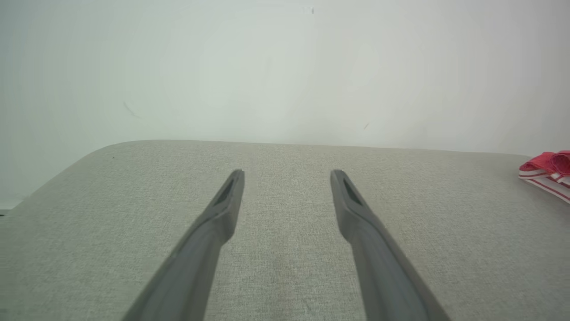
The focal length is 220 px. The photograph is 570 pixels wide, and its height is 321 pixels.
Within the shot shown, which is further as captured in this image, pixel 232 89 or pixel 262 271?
pixel 232 89

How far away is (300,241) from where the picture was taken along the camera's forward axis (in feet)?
0.69

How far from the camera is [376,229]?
69 millimetres

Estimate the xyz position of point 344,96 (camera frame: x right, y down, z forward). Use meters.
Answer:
(0.142, -0.174, 0.514)

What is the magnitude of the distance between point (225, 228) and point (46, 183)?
0.38 metres

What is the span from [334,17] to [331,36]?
0.114 ft

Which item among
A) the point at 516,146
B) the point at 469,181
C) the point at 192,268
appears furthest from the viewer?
the point at 516,146

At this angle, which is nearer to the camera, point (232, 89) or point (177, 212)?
point (177, 212)

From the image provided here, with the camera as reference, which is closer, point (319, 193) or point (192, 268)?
point (192, 268)

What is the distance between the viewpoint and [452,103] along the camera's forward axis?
55.4cm

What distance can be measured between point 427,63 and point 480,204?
376 millimetres

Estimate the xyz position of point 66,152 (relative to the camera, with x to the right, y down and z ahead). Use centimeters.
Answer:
(-53.9, -3.8, 50.2)

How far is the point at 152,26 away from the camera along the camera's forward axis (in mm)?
404

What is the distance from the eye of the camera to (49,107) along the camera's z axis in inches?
17.61

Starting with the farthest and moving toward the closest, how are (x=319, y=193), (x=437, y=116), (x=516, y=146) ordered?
(x=516, y=146), (x=437, y=116), (x=319, y=193)

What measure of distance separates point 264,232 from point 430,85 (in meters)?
0.56

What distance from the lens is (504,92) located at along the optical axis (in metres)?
0.56

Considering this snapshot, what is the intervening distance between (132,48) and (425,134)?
73.9cm

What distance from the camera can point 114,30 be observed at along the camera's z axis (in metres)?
0.40

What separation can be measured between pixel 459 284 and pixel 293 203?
17.6 centimetres

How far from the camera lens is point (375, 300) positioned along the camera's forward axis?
2.30 inches

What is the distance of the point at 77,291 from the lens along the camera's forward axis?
16.1 cm

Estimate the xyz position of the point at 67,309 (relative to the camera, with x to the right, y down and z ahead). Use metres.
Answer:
(-0.165, 0.108, 0.150)
